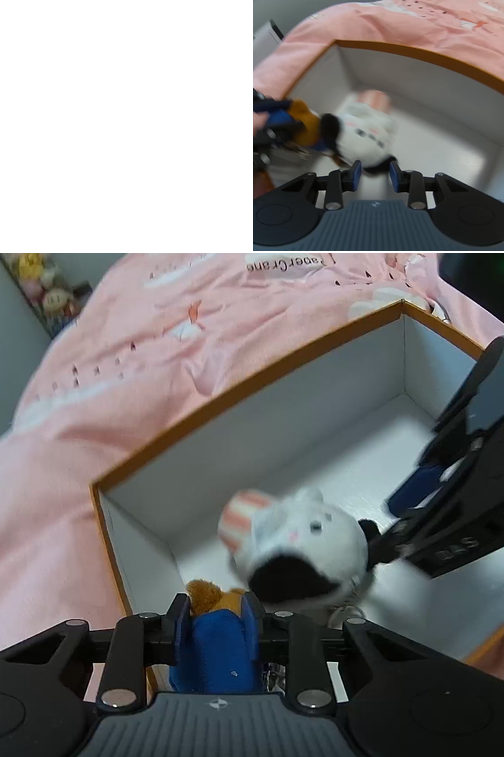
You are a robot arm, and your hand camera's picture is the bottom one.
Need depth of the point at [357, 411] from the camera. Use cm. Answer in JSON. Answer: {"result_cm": 30.9}
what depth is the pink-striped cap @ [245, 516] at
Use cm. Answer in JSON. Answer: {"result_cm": 23.5}
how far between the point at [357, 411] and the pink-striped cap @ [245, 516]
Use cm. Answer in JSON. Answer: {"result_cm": 16.6}
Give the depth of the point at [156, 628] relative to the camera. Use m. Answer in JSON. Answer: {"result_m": 0.100}
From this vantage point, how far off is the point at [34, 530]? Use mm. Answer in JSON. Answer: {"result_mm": 220}
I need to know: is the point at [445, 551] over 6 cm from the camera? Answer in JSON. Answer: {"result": true}
